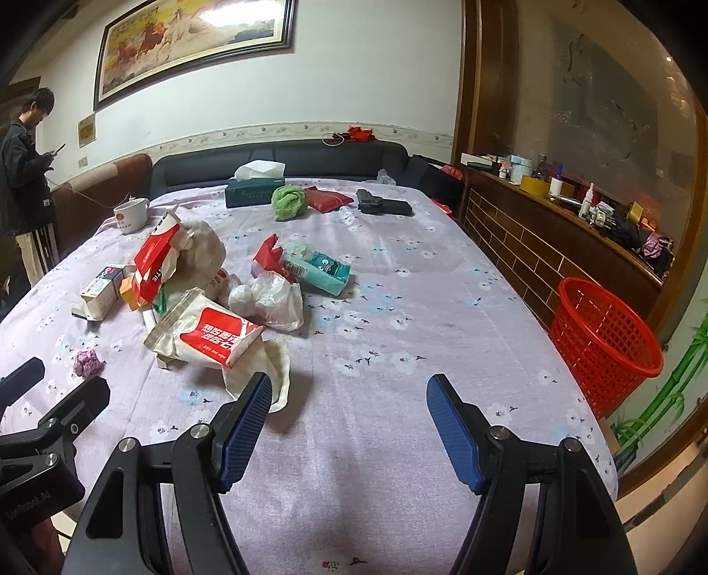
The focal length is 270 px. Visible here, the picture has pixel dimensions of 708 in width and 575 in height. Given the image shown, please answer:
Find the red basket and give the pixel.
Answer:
(606, 341)

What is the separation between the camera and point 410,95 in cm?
139.5

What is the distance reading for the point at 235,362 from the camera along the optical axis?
161mm

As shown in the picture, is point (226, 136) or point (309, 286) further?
point (226, 136)

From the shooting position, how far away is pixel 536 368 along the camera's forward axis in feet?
0.708

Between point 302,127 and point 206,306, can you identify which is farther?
point 302,127

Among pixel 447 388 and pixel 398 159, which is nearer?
pixel 447 388

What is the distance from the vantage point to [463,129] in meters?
1.258

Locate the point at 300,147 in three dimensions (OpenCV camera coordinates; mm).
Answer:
(-296, -965, 1446)

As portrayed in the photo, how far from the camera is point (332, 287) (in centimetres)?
29.0

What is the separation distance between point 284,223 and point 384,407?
39.7cm

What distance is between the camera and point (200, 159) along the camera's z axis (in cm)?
141.8

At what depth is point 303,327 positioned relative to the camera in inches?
10.07

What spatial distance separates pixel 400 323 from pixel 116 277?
0.356 meters

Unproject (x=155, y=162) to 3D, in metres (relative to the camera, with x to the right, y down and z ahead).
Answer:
(-1.532, -1.130, 1.522)

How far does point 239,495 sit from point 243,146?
1.872m

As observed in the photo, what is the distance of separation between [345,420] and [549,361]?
0.216 metres

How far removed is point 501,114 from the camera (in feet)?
3.318
